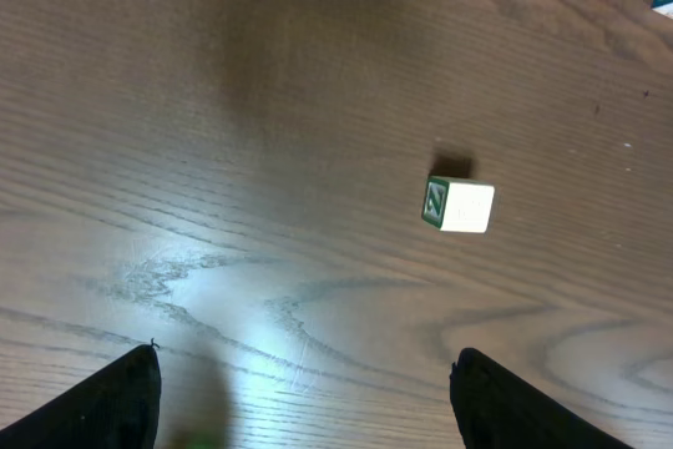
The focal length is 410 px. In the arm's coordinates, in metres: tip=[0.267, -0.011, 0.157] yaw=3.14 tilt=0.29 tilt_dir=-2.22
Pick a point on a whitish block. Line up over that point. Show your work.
Whitish block: at (458, 203)
Spot straight below the gripper: (258, 221)
Error right in the image ≈ 0.116 m
Error up in the image ≈ 0.015 m
Image right, in the arm's axes = (cos(yaw), sin(yaw)) = (cos(3.14), sin(3.14)) = (-1.000, 0.002)
Image up, in the arm's axes = (-sin(yaw), cos(yaw)) = (-0.002, -1.000)
Move = error right * image right + error up * image up = 0.116 * (-1.000, 0.002) + 0.015 * (-0.002, -1.000) = (-0.116, -0.015) m
Goal = tip + move = (0.267, -0.011) + (-0.116, -0.015) = (0.151, -0.026) m
Length of the move = sqrt((-0.116)^2 + (-0.015)^2) = 0.117 m
Lined up before moving (within 0.02 m)? 0.117 >= 0.02, so no
